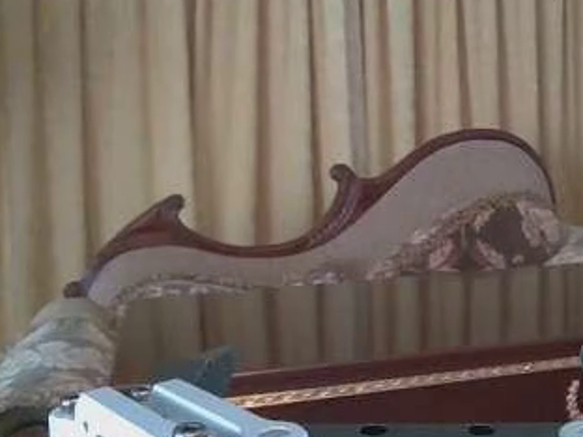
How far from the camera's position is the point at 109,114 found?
289.8 centimetres

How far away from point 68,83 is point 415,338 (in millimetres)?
2242

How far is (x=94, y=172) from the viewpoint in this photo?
2911 mm

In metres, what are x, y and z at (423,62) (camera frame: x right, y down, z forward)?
(0.572, -0.676, 3.129)

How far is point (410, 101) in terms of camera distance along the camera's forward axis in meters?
3.11

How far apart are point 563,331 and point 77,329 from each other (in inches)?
53.72

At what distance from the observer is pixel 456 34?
3.14 m

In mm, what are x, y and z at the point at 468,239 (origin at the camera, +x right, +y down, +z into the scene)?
(570, 69, 2331)

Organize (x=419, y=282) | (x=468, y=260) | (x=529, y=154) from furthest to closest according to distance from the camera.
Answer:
1. (x=529, y=154)
2. (x=468, y=260)
3. (x=419, y=282)

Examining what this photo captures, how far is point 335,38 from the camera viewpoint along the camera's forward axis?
2.98 metres

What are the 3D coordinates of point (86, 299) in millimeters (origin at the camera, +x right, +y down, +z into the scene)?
(-618, 247, 2344)

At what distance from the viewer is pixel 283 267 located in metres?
2.43

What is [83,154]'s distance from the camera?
2.89 m

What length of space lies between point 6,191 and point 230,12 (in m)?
1.09

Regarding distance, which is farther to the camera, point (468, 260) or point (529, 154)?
point (529, 154)

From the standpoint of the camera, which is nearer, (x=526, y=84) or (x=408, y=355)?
(x=408, y=355)

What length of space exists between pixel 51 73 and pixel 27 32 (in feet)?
0.56

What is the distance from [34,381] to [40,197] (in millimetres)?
1472

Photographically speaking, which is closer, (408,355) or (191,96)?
(408,355)

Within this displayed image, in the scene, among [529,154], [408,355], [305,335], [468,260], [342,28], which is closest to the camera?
[408,355]

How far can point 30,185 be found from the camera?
9.422 feet

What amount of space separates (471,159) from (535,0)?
108.4 cm

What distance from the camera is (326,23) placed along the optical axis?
2.98m
